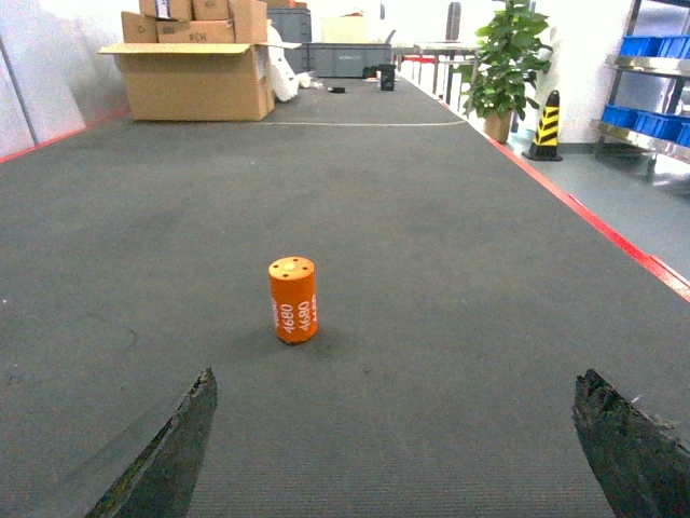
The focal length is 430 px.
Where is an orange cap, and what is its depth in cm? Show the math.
Pixel: (292, 299)
Edge pixels: (289, 257), (300, 343)
Span in pixels = √((300 − 289)² + (343 − 257)²) = 87 px
Actual span ≈ 8.7 cm
Depth = focal length × actual span / span in pixels = 430 × 8.7 / 87 = 43.0 cm
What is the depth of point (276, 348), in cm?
43.6
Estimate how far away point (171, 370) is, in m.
0.409
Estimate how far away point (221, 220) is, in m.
0.732
